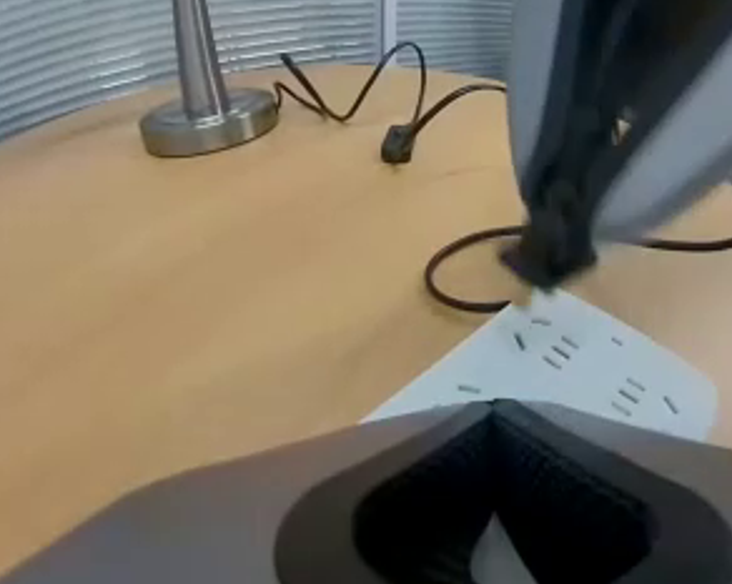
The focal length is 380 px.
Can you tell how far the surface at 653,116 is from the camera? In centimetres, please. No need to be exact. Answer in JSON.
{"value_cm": 5}
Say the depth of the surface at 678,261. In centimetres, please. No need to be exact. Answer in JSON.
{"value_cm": 18}
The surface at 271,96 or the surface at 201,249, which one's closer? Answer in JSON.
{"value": "surface at 201,249"}
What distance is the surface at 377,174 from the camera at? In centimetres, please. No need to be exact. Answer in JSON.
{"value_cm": 29}
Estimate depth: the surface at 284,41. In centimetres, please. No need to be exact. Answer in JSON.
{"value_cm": 69}
